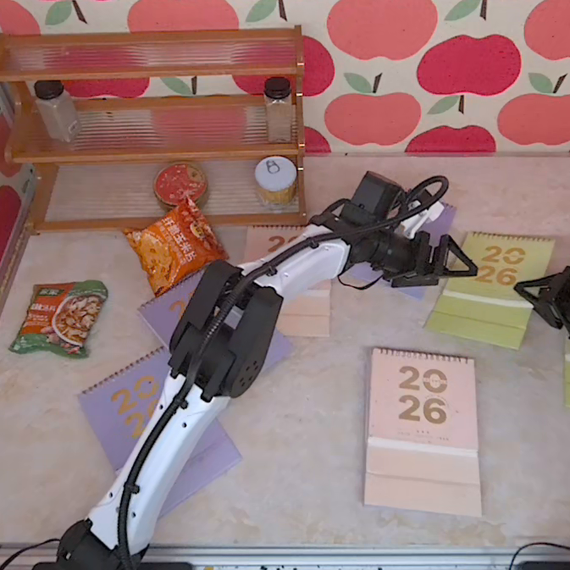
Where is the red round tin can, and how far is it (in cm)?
(176, 180), 113.5 cm
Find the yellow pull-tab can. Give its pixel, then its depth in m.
(274, 175), 1.117 m
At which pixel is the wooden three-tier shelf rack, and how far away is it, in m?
(113, 129), 1.169 m
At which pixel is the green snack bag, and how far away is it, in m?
(63, 317), 0.980 m
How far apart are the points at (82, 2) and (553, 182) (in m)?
0.91
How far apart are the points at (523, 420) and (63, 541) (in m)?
0.63
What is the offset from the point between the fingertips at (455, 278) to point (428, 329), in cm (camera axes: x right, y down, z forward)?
-4.0, 8.4, 1.5
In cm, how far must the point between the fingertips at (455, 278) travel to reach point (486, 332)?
9.7
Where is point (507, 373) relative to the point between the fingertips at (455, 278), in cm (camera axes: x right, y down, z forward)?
7.1, 14.1, -3.6
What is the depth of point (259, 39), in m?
1.05
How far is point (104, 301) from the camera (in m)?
1.02
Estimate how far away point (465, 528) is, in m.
0.81
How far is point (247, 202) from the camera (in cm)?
116.0
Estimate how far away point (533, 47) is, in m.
1.09
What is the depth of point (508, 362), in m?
0.95
